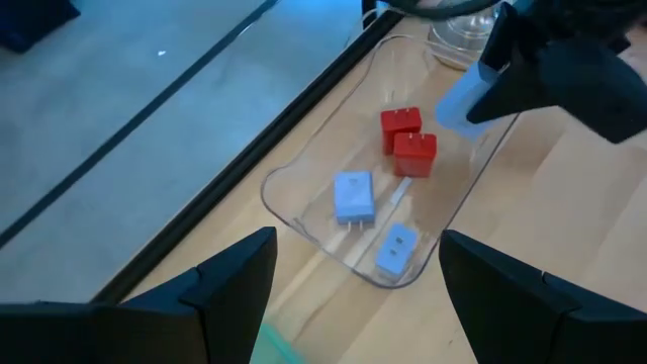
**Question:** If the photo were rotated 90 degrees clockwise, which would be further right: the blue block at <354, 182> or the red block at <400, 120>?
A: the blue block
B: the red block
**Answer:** B

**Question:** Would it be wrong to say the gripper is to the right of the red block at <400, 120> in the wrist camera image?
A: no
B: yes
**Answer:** B

